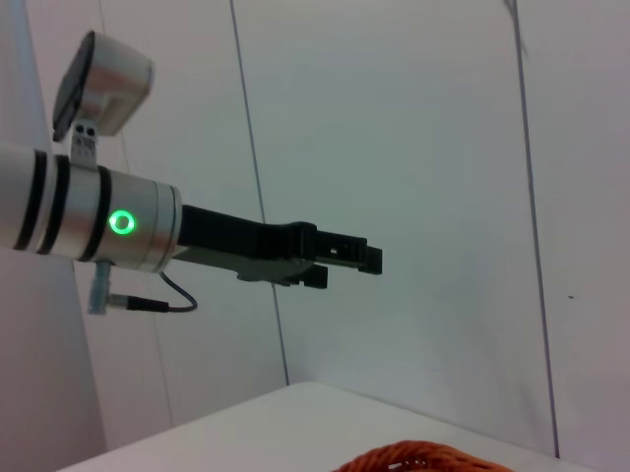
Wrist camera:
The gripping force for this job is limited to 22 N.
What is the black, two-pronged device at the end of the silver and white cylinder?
A robotic gripper.

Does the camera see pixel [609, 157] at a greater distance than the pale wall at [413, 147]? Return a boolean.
false

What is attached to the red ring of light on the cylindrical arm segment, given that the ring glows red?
The ring glows green, not red.

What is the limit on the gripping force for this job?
The gripping force is limited to 22 N.

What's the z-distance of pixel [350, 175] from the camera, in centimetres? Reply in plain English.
I'd estimate 67.0 centimetres.

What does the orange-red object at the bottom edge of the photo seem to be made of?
Woven strands, possibly wicker.

